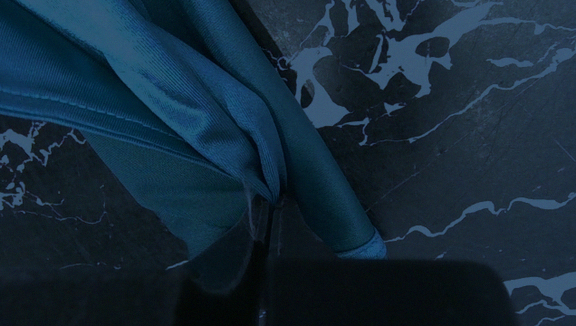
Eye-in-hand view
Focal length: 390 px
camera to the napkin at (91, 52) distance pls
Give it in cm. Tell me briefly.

Maybe 12.6 cm.

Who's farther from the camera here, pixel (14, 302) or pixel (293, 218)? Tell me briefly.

Pixel (293, 218) is deeper.

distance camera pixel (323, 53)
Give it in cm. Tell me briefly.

12.8 cm from the camera.

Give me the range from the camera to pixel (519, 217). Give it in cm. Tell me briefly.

Estimated at 13.4 cm.

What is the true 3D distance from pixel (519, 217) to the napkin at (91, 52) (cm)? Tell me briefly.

approx 15.4 cm

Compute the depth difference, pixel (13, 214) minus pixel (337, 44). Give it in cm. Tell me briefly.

About 7.2 cm further away.

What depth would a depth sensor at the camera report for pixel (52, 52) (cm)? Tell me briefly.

The depth is 12.7 cm.

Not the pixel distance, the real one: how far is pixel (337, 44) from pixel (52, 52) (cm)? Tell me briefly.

Around 9.3 cm.

